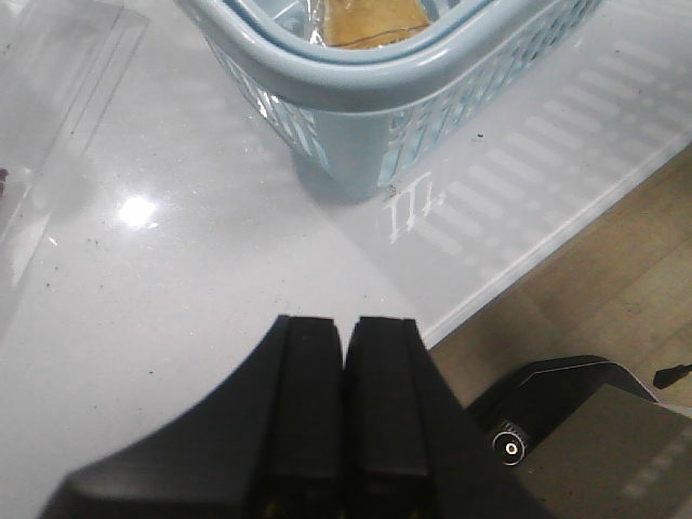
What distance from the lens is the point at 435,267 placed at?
1.142ft

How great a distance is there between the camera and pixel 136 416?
1.058 ft

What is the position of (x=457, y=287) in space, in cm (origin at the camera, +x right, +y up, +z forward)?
(7.2, -3.3, 34.4)

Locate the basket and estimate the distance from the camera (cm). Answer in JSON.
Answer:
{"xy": [356, 93], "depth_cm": 18.4}

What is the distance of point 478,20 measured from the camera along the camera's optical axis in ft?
0.625

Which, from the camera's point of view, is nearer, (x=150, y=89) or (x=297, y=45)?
(x=297, y=45)

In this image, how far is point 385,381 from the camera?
89 millimetres

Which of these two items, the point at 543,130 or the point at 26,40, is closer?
the point at 543,130

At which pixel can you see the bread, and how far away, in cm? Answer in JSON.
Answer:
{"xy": [368, 20], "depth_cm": 34.8}

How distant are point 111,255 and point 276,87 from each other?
224 millimetres

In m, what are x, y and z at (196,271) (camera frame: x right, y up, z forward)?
(-0.100, -0.024, 0.352)

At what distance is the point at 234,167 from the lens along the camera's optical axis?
377 mm

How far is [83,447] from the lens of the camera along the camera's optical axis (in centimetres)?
31.8

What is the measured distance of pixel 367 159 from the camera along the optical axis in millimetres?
287

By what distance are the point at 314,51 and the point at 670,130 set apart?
0.307m

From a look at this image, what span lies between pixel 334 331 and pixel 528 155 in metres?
0.304

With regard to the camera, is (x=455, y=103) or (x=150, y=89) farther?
(x=150, y=89)

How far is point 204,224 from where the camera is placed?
36.3cm

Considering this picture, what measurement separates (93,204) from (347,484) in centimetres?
34.9
